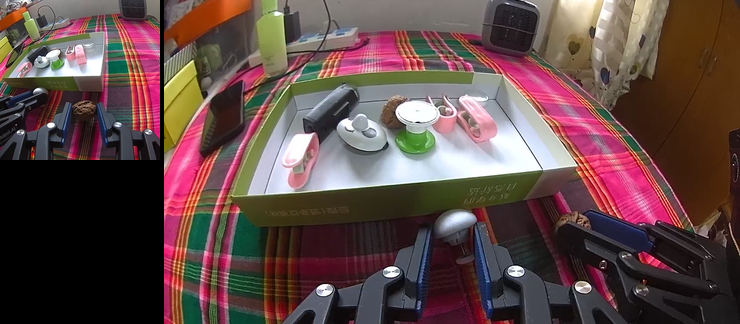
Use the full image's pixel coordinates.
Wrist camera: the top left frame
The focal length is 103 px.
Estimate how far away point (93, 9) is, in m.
0.527
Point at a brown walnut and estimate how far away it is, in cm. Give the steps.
Pixel: (84, 112)
Opposite edges: (84, 100), (84, 121)
Apparent size = 121 - 100 = 21 px
True size ≈ 2.5 cm
Depth = focal length · true size / apparent size = 103 · 2.5 / 21 = 12.3 cm
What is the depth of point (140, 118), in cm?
11.2
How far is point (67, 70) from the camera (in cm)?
20.9
